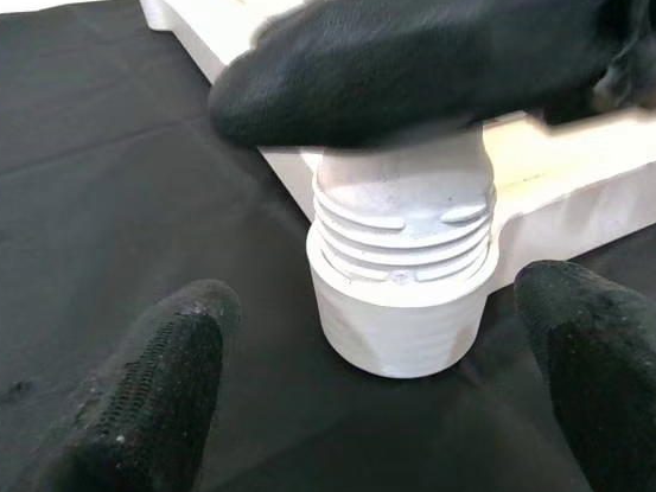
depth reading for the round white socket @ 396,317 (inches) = 5.4
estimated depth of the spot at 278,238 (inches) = 8.8
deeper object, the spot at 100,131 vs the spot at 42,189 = spot at 100,131
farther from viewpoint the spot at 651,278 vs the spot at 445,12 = spot at 651,278
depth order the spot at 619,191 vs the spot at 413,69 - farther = spot at 619,191
